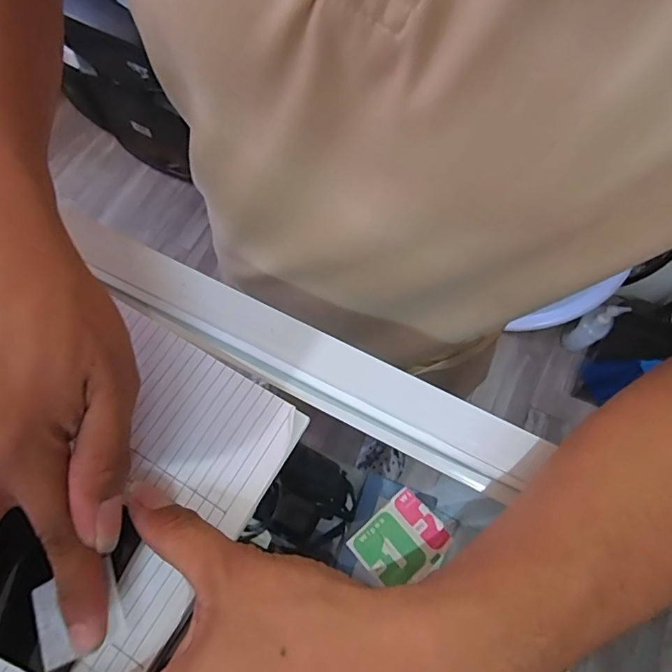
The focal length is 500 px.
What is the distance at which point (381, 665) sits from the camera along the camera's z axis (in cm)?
16.5

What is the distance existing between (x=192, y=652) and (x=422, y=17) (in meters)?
0.23

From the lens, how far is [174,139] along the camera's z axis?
137.7 centimetres

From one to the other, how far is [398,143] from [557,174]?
0.195ft

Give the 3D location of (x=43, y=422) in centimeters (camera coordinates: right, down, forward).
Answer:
(-11.1, 3.3, 19.0)

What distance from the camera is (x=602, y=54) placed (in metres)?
0.14

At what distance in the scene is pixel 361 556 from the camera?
24.0 cm

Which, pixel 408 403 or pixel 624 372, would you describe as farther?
pixel 624 372

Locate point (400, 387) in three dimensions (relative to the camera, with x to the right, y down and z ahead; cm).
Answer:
(3.5, 2.8, 27.1)

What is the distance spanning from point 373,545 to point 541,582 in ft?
0.28

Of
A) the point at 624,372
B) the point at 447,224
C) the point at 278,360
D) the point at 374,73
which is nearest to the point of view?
the point at 374,73

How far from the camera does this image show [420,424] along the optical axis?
10.54 inches

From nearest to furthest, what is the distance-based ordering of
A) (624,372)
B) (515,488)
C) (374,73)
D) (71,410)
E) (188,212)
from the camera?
(374,73)
(71,410)
(515,488)
(624,372)
(188,212)

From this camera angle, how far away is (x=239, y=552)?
7.98 inches

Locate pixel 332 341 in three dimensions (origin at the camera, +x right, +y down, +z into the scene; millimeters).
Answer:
(-2, 3, 276)

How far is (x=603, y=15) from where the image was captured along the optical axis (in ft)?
0.45

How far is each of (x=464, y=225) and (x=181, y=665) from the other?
0.21 m

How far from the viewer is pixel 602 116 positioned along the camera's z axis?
0.16 meters

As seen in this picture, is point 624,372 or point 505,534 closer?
point 505,534

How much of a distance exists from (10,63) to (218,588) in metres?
0.26

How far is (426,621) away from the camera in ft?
0.56

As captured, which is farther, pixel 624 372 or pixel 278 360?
pixel 624 372

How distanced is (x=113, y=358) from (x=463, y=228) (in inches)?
6.32
